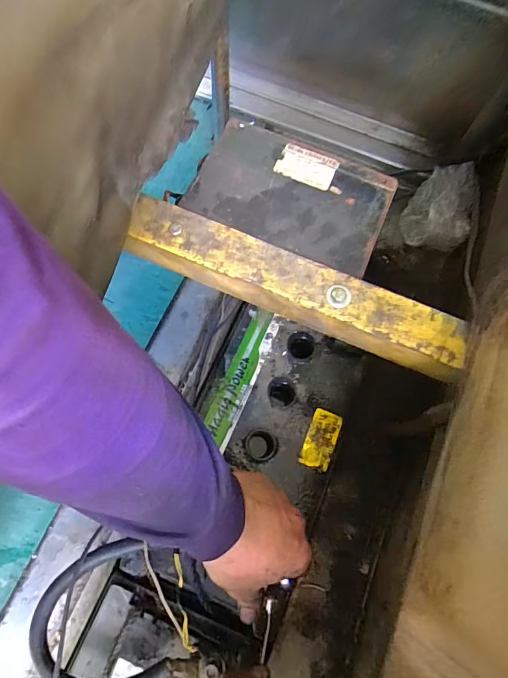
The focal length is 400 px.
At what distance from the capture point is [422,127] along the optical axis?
64.0 centimetres

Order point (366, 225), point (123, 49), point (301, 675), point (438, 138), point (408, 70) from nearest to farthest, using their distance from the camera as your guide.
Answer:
1. point (123, 49)
2. point (366, 225)
3. point (301, 675)
4. point (408, 70)
5. point (438, 138)

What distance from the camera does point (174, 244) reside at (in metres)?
0.313

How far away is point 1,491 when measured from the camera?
473 mm

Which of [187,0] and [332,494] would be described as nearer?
[187,0]

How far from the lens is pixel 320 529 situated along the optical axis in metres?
0.483

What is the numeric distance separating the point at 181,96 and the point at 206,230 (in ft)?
0.319

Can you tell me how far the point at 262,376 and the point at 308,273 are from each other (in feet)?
0.618

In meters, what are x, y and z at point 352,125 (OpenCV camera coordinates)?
(0.161, -0.347, 0.658)

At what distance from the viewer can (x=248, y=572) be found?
12.32 inches

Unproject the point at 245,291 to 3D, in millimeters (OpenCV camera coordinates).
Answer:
(-7, -38, 323)

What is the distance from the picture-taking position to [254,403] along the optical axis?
1.512 feet

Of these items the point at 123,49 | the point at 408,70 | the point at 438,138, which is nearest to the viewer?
the point at 123,49

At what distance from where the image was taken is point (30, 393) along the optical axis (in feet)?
0.496

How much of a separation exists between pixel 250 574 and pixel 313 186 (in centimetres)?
32.0

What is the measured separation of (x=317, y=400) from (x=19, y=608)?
399 millimetres

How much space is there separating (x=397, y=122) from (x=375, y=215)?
0.419 metres

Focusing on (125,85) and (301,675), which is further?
(301,675)

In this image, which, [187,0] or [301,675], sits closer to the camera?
[187,0]

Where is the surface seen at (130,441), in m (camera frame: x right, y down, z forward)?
(-0.061, 0.050, 0.198)

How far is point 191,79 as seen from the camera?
0.995 ft

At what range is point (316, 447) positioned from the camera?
448 mm

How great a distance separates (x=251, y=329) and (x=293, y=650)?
1.189ft
